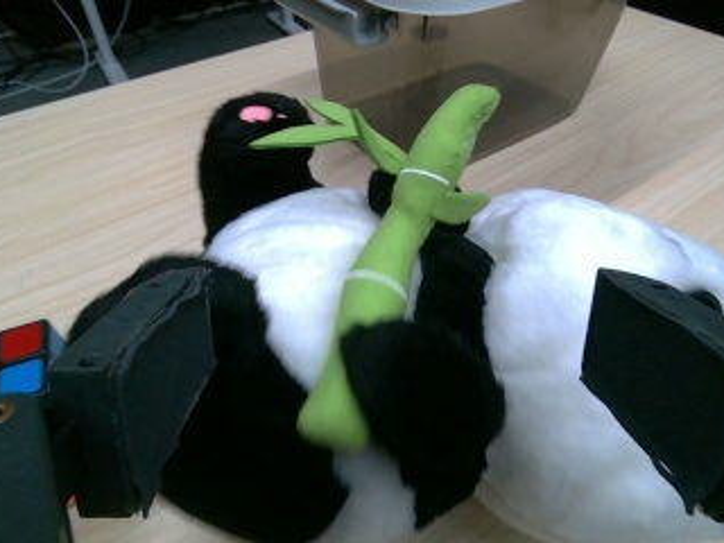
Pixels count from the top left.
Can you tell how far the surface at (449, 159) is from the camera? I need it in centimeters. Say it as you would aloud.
Sixteen centimetres
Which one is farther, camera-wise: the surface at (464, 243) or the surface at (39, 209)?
The surface at (39, 209)
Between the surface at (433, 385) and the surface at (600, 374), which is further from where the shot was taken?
The surface at (433, 385)
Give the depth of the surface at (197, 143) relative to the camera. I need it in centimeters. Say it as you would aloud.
Thirty-nine centimetres
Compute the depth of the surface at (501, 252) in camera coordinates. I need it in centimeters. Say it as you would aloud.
Seventeen centimetres
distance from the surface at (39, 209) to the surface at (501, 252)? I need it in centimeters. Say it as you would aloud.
Thirty-two centimetres
